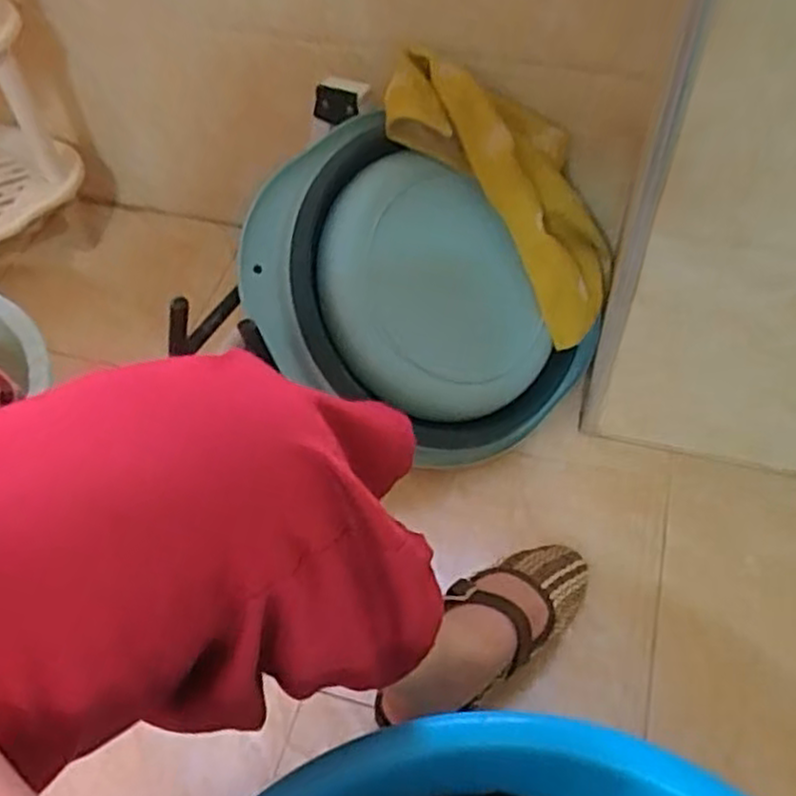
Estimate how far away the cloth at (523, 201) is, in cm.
78.5
